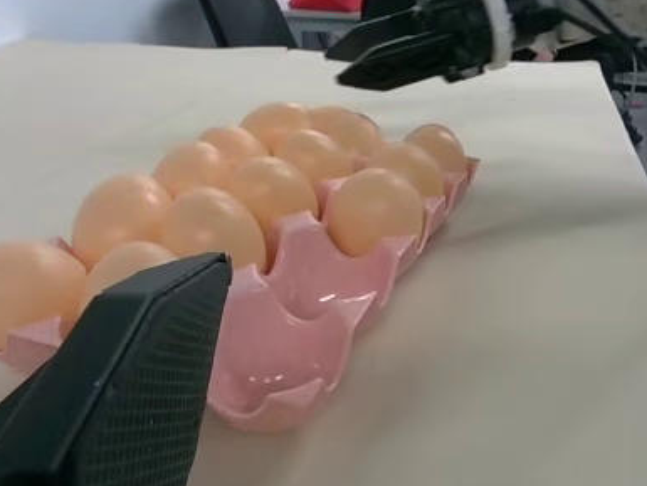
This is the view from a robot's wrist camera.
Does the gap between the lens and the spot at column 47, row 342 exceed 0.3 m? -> No.
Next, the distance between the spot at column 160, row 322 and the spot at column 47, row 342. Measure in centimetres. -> 16.0 cm.
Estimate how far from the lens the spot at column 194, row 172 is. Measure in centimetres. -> 28.5 cm.
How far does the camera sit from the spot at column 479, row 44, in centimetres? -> 36.3 cm.
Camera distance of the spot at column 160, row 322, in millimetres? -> 78 mm.
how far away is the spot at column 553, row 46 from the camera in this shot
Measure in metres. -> 0.388 m.
